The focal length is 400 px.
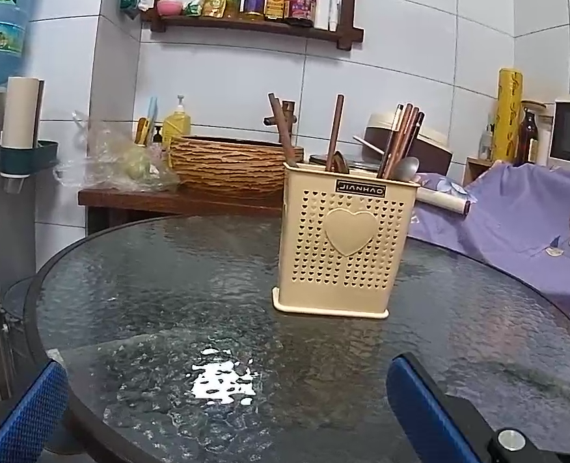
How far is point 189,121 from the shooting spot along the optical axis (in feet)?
4.36

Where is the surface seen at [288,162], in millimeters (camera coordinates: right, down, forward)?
(5, -78, 447)

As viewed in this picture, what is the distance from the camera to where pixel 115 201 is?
95.3cm

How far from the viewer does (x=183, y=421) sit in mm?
246

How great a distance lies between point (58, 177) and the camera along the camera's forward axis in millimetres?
913

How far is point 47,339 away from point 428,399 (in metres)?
0.33

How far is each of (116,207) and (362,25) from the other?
3.544 feet

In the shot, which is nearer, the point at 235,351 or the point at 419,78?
the point at 235,351

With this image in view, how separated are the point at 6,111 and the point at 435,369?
945 millimetres

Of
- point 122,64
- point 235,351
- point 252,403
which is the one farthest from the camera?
point 122,64

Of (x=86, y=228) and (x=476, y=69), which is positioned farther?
(x=476, y=69)

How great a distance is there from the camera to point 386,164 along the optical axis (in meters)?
0.47

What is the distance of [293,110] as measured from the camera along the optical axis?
1.39 metres

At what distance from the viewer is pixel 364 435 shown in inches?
10.07

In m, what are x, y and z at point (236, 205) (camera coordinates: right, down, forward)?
(-0.118, -0.063, 0.973)

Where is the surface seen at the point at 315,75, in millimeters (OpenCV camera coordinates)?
(121, -561, 1363)

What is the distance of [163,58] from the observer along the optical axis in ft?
4.25

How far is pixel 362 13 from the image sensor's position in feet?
4.32

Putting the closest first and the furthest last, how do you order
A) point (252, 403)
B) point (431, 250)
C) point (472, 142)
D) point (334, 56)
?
point (252, 403), point (431, 250), point (334, 56), point (472, 142)

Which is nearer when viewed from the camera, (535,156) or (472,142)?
(535,156)

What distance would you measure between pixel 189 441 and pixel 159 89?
1.33m

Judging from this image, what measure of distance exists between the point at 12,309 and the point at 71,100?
57.7 centimetres

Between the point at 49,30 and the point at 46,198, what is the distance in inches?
19.40
